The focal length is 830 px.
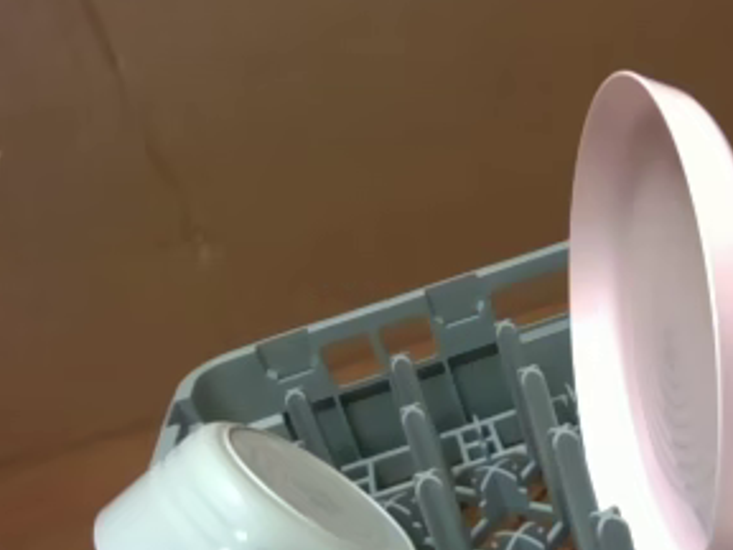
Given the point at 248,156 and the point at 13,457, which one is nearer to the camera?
the point at 248,156

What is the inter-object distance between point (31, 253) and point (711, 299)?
527mm

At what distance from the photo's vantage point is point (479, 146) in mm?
577

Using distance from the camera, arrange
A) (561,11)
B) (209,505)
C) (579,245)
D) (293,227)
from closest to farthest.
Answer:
(209,505), (579,245), (561,11), (293,227)

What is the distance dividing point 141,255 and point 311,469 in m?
0.358

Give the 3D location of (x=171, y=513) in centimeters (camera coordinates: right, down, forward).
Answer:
(-5.9, 7.4, 25.8)

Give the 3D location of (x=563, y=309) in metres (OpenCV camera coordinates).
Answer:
(0.109, 0.019, 0.445)

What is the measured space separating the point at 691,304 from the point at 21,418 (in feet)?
1.772

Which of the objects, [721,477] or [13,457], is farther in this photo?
[13,457]

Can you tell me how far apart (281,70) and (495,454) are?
11.55 inches

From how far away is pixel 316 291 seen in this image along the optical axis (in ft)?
2.026

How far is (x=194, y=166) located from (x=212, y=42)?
8.4 centimetres

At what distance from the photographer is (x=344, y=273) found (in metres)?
0.612

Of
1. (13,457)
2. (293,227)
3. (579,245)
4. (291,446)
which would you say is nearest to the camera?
(291,446)

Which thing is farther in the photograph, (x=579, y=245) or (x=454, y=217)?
(x=454, y=217)

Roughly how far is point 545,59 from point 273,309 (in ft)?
0.863

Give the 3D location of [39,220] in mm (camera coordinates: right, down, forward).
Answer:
(-225, -37, 606)

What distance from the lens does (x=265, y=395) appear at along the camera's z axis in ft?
1.458

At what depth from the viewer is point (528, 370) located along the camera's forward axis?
1.313ft

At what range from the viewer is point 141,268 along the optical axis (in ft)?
2.023

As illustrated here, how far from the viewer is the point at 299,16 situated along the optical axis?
0.554 m

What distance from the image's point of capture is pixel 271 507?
0.247m

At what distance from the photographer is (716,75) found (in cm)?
55.4
